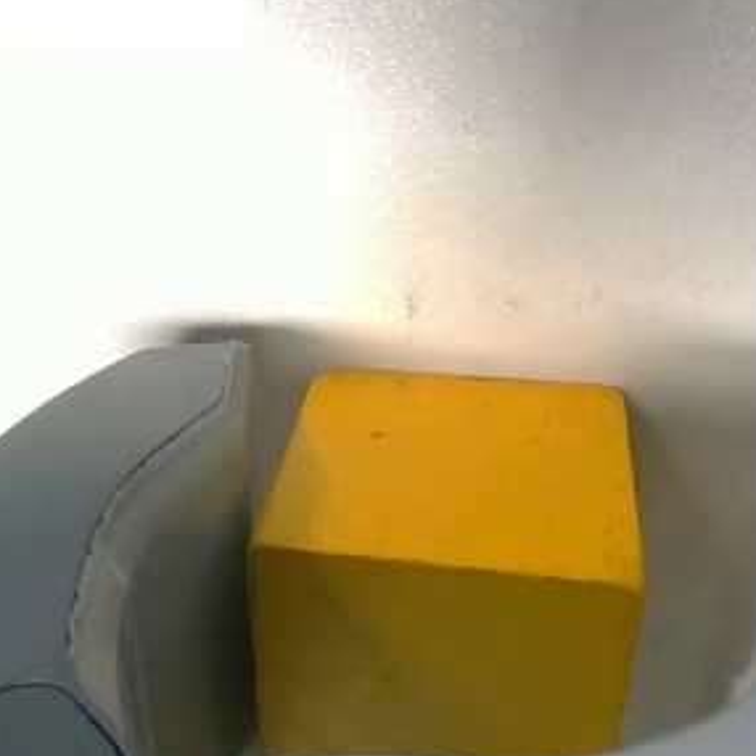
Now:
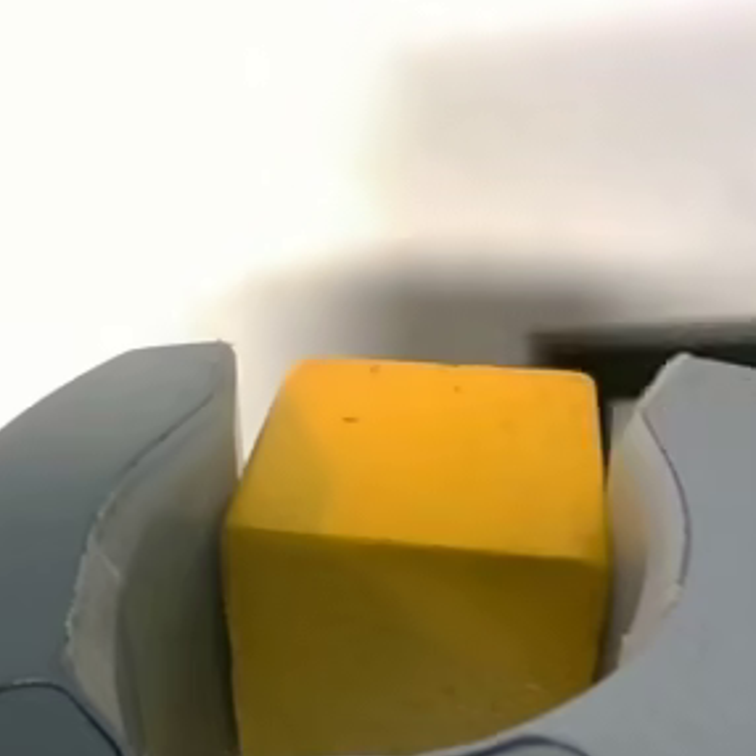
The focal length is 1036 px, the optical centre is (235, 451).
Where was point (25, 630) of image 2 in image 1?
on the gripper
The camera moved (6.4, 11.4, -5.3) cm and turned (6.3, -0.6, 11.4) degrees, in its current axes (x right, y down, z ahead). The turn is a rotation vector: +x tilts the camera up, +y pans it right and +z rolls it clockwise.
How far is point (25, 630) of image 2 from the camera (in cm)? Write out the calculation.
In image 1: it moves with the camera, so can't triangulate
Depth: about 8.0 cm
